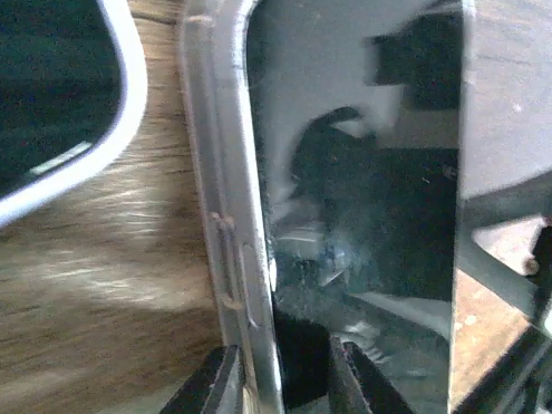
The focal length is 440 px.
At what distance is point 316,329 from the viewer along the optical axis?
0.09m

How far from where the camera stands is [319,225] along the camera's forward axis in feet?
0.28

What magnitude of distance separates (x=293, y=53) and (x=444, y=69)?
0.04 metres

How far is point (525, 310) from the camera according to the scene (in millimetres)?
155

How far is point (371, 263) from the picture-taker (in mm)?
98

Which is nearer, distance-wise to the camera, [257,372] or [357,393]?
[357,393]

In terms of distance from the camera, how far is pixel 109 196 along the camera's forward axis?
0.07 metres

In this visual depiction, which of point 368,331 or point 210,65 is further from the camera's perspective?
point 368,331

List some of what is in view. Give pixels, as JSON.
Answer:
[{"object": "clear phone case", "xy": [213, 162]}]

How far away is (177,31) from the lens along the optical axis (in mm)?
76

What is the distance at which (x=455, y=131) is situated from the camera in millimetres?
110

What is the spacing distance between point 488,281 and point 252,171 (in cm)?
10.9

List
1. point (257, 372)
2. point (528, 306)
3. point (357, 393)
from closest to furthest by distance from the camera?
1. point (357, 393)
2. point (257, 372)
3. point (528, 306)

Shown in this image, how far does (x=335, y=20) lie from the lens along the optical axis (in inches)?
3.10

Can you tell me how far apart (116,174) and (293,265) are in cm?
3.6

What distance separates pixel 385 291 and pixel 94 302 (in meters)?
0.06

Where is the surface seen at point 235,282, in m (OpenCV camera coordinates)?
(-0.008, 0.015, 0.085)

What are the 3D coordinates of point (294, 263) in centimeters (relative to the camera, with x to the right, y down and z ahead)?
(0.4, 1.1, 8.4)
